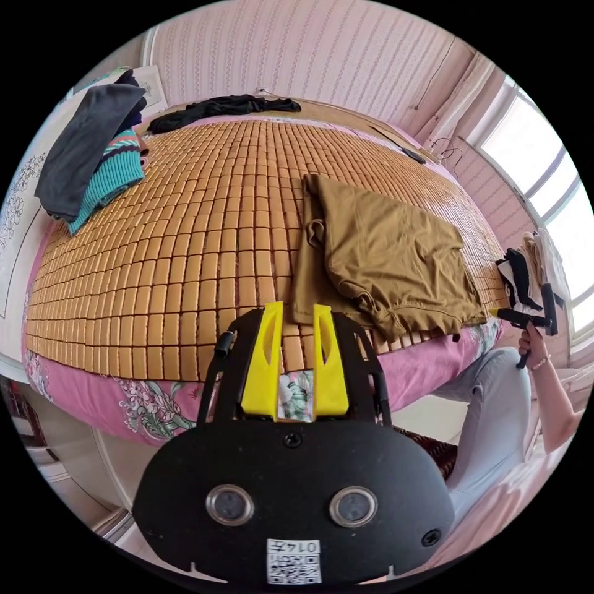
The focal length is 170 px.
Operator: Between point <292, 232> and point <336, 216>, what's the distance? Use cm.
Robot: Around 9.7 cm.
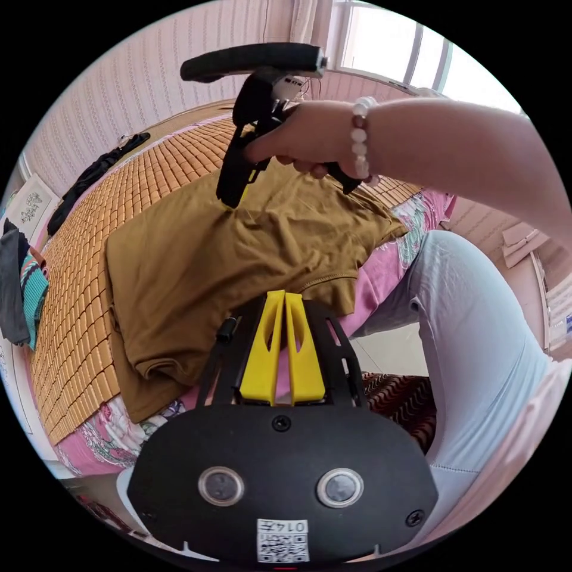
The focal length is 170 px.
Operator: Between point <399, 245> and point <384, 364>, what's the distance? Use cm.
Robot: Around 72.7 cm.
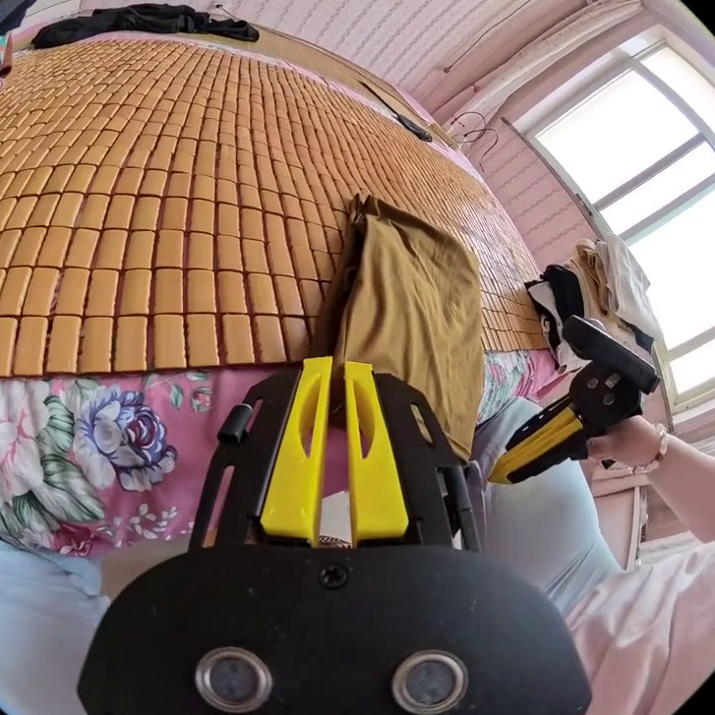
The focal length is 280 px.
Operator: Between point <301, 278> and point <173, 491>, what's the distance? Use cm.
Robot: Around 20.9 cm.
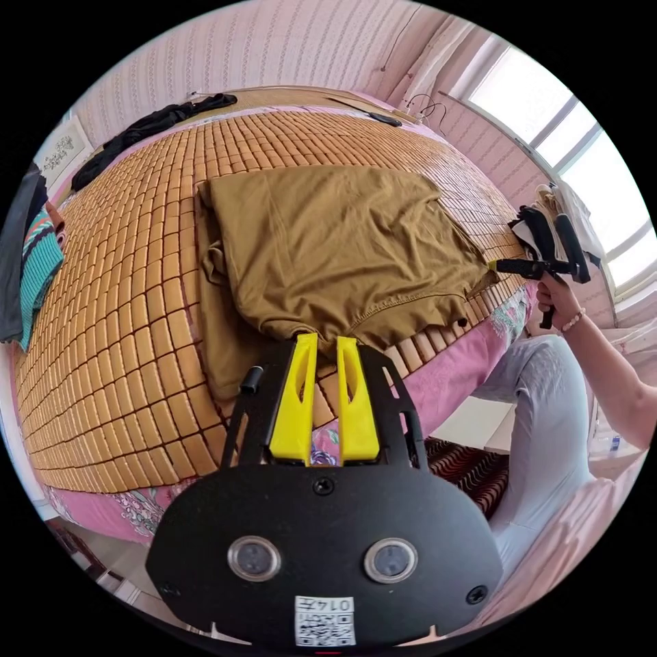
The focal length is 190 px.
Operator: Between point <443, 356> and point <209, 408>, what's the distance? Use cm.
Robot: Around 28.2 cm.
